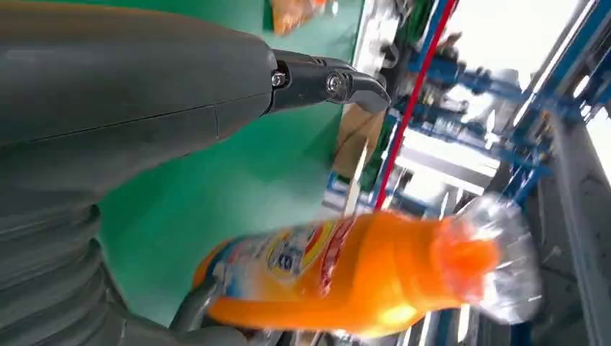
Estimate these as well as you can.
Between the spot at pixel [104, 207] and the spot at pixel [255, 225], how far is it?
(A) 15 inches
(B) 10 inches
A
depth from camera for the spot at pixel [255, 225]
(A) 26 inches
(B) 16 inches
A
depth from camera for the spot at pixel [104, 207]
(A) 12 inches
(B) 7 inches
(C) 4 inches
A
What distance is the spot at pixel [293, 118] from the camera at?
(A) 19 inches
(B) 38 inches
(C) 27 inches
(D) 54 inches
C
